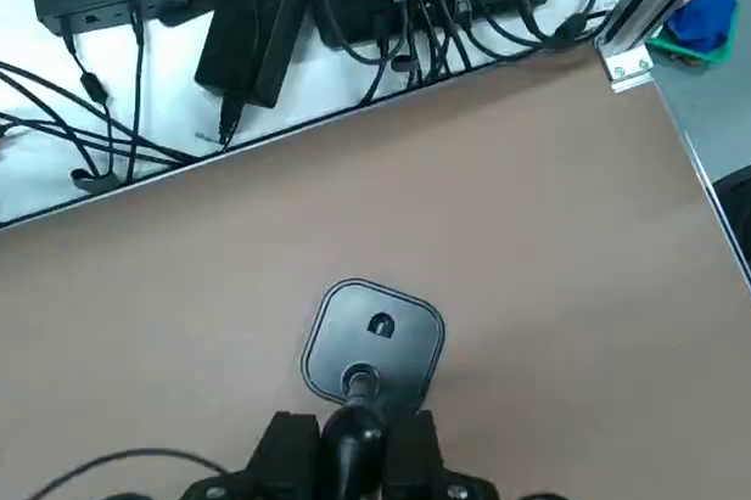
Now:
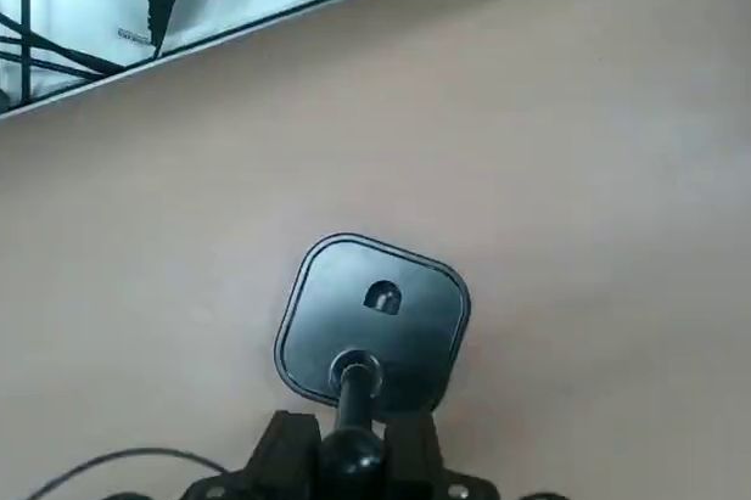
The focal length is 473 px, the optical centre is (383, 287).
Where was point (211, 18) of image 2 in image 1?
[264, 123]
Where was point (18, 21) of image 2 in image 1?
[131, 128]
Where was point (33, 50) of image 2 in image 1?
[138, 148]
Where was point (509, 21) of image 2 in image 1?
[474, 129]
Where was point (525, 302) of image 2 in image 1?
[486, 331]
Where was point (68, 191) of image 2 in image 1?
[155, 245]
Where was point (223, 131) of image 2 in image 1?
[268, 205]
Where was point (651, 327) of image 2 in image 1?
[582, 351]
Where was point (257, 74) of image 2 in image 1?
[293, 165]
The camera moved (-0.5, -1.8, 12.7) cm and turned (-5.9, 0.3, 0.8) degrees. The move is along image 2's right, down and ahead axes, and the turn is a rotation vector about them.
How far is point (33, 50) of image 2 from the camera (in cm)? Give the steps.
Same point in image 1: (138, 148)
Lens distortion: small
Corrected for the turn = (138, 148) rotated by (5.9, -0.3, -0.8) degrees = (123, 96)
Disparity in x = 123 - 33 = 90 px
Pixels from centre = 123 - 383 = -260 px
Depth = (focal length * move right - pixels from centre * move ahead) / disparity = (473 * (-0.5) - (-260) * 12.7) / 90 = (-236.5 - (-3302)) / 90 = 3065.5 / 90 = 34.1 cm
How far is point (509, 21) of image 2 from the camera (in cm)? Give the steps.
Same point in image 1: (474, 129)
Lens distortion: small
Corrected for the turn = (474, 129) rotated by (5.9, -0.3, -0.8) degrees = (472, 72)
Disparity in y = 72 - 21 = 51 px
Pixels from centre = 72 - 287 = -215 px
Depth = (focal length * move down - pixels from centre * move ahead) / disparity = (473 * (-1.8) - (-215) * 12.7) / 51 = (-851.4 - (-2730.5)) / 51 = 1879.1 / 51 = 36.8 cm
